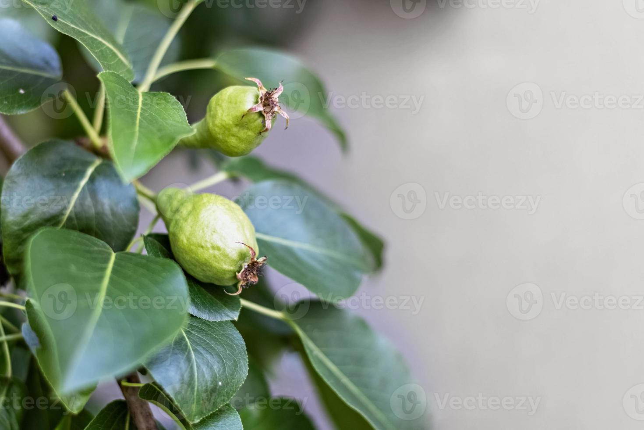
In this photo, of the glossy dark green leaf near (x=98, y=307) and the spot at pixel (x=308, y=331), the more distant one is the spot at pixel (x=308, y=331).
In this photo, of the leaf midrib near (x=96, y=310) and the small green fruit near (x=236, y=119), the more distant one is the small green fruit.
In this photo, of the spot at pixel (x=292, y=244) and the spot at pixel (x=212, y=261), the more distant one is the spot at pixel (x=292, y=244).
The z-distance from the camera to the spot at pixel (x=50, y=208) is 24.4cm.
